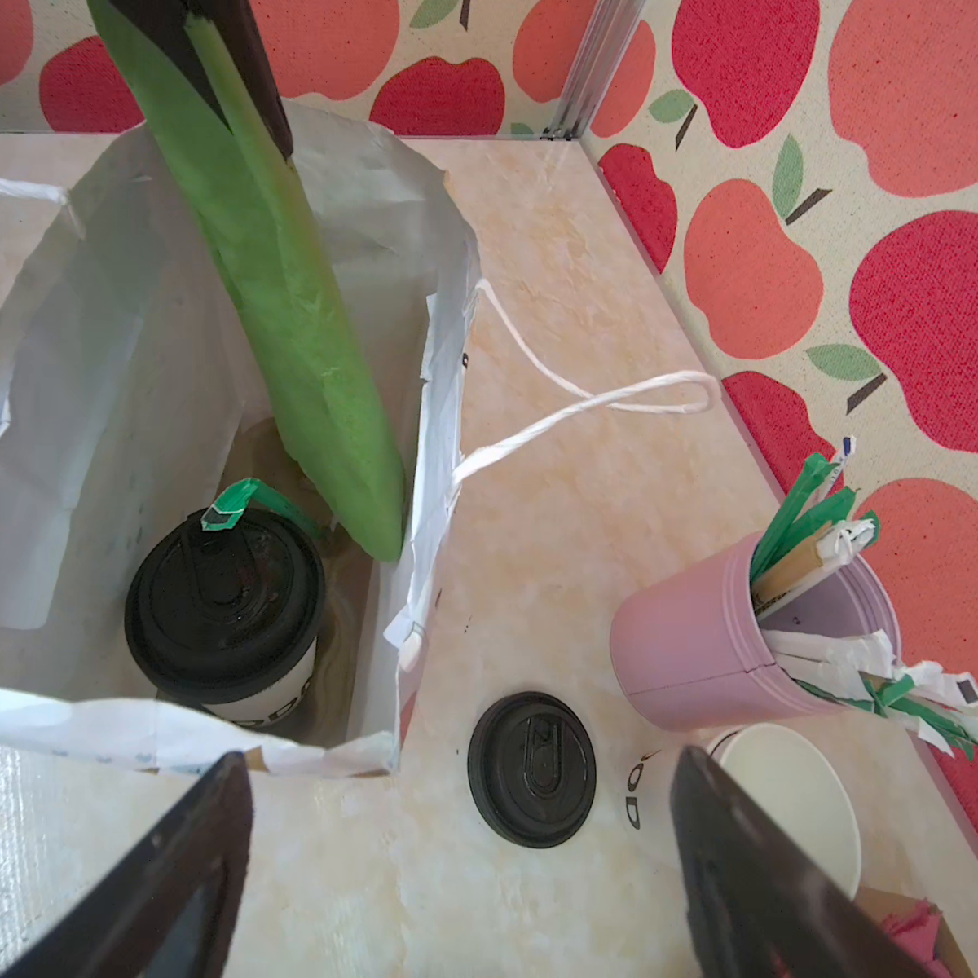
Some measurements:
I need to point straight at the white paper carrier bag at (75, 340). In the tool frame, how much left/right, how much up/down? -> 4.9 inches to the left, 1.6 inches up
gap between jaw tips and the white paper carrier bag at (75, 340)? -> 6.9 inches
